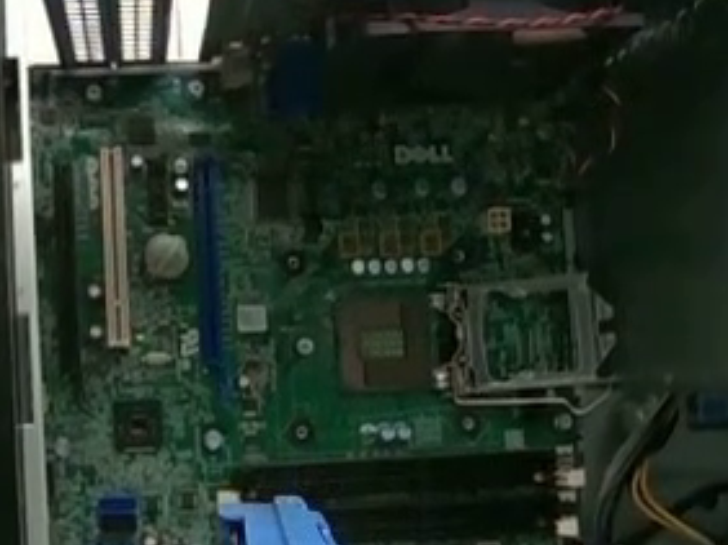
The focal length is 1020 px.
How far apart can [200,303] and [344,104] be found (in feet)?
0.35

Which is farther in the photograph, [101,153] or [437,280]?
[437,280]

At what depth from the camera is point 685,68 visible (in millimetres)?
397

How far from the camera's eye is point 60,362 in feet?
1.40

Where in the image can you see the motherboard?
(354, 321)

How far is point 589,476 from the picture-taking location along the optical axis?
0.48 meters

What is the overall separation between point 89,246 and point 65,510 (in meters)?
0.12

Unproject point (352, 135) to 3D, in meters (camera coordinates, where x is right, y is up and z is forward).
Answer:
(-0.007, 0.061, 0.468)

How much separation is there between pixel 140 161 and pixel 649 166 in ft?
0.68

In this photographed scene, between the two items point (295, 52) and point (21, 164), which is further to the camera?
point (295, 52)

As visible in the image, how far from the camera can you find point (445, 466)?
18.00 inches

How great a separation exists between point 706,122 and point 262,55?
0.553 ft

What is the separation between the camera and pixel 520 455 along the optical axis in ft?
1.52

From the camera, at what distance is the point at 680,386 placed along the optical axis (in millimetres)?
407

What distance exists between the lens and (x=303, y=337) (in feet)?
1.49

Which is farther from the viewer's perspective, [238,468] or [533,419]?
[533,419]

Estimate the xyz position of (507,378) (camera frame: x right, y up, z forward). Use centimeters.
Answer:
(6.1, -4.7, 46.2)

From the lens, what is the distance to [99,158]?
0.44m
